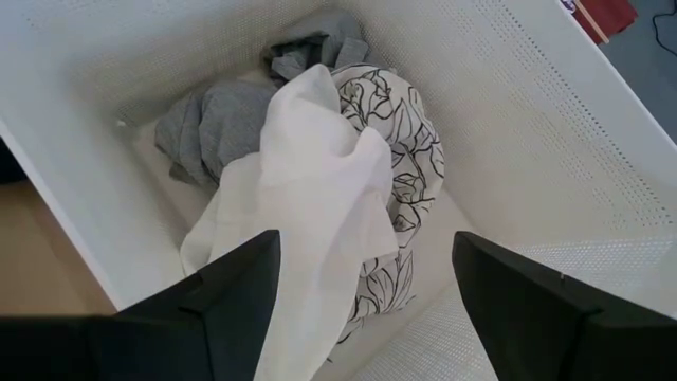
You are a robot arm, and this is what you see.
left/right distance from the fingertips to the grey garment located at (207, 130)
a: 4.9 inches to the left
b: 4.9 inches to the right
Answer: a
